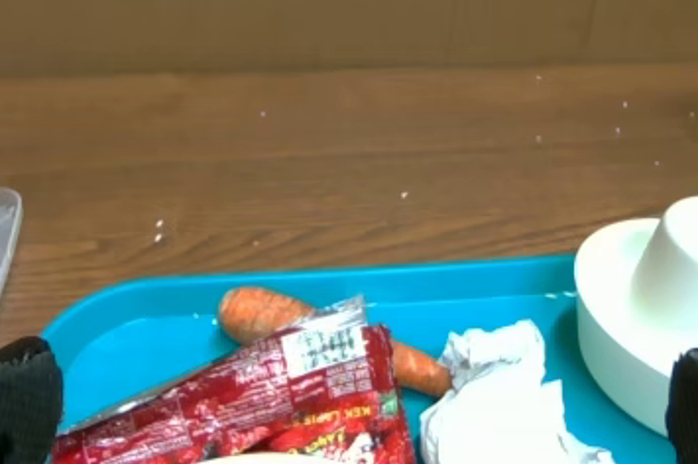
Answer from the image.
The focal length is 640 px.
is the gripper right of the orange carrot stick located at (258, 311) yes
Is the red snack wrapper located at (297, 394) further left than the gripper is? yes
How far past the fingertips, in the pointing direction, is the orange carrot stick located at (258, 311)? [inches] Leave out the unit. 6.6
How far do you have to raise or lower the gripper, in its own frame, to point straight at the red snack wrapper located at (297, 394)? [inches] Leave out the unit. Use signs: + is up. -5.4
how far do the fingers have to go forward to get to the red snack wrapper located at (297, 394)
[inches] Leave out the unit. 4.8
